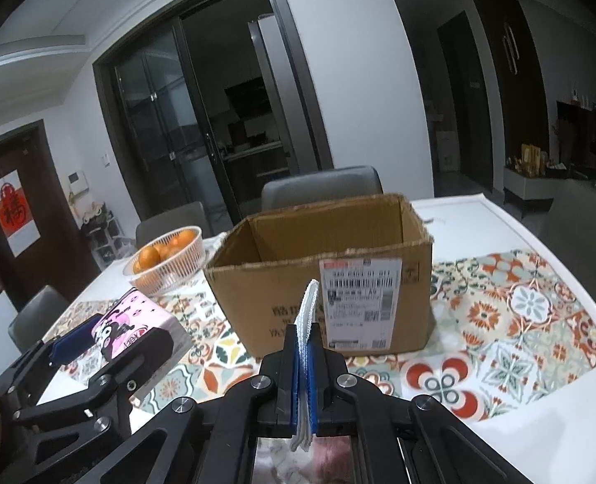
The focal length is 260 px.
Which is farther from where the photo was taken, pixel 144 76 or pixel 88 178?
pixel 88 178

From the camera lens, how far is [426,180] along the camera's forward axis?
1.343 m

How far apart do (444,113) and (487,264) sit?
3.377m

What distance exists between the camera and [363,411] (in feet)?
0.194

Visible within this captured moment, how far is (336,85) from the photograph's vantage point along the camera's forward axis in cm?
118.0

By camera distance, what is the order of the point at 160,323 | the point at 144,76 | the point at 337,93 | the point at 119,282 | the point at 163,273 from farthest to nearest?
1. the point at 144,76
2. the point at 337,93
3. the point at 119,282
4. the point at 163,273
5. the point at 160,323

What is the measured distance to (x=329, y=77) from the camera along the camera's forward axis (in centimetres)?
116.5

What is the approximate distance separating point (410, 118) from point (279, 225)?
1.237 metres

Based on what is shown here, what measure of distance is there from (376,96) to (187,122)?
1.205m

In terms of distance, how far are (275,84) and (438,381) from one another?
5.599 feet

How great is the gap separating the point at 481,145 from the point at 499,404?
119.87 inches

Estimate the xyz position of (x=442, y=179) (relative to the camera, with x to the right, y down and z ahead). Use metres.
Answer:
(1.834, -0.836, 2.824)

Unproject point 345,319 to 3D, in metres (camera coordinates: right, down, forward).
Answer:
(0.048, 0.078, 0.248)

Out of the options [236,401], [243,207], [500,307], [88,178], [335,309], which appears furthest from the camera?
[243,207]

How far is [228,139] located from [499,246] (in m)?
3.805

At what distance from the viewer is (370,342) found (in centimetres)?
26.0

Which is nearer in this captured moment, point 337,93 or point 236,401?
point 236,401

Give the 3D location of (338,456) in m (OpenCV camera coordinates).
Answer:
(0.035, 0.183, 0.160)

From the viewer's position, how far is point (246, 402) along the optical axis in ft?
0.205

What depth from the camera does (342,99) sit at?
47.85 inches

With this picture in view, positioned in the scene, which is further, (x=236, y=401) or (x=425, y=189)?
(x=425, y=189)

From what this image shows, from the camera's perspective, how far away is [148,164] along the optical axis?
5.513ft

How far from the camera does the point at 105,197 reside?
1728 mm
